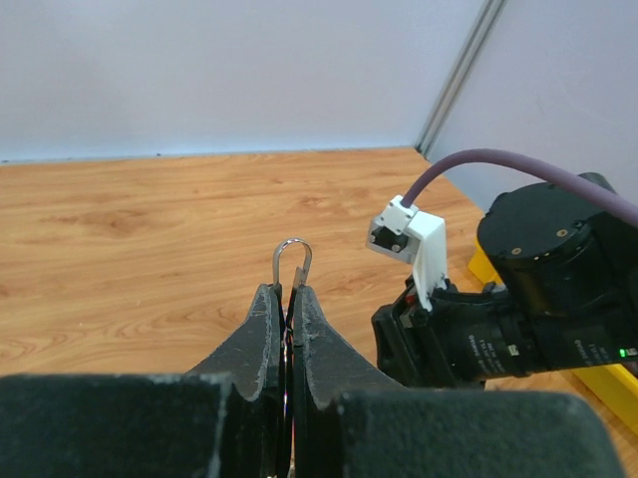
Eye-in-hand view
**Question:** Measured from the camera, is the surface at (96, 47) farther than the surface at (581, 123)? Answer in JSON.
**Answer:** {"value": false}

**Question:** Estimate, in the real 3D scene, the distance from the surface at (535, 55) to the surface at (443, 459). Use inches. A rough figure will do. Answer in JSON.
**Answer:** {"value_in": 38}

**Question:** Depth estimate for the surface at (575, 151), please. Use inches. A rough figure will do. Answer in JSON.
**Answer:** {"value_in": 31}

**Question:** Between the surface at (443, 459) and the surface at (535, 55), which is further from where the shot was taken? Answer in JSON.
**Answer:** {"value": "surface at (535, 55)"}

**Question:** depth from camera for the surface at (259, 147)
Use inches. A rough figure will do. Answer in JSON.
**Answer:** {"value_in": 33}

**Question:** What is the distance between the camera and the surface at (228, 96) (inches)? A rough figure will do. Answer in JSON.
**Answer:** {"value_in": 29}

